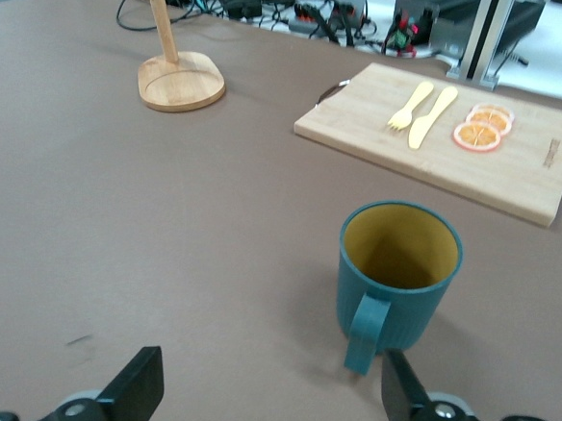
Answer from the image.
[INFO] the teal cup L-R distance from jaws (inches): 3.8 right
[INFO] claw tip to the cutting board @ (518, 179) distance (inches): 15.3
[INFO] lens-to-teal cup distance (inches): 12.1
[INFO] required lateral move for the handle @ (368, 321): right
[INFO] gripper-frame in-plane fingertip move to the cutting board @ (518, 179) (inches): 10.4 right; 3.8 up
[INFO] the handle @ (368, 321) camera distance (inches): 9.2
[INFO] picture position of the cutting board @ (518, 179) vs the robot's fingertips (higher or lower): higher
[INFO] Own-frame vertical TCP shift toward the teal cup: up
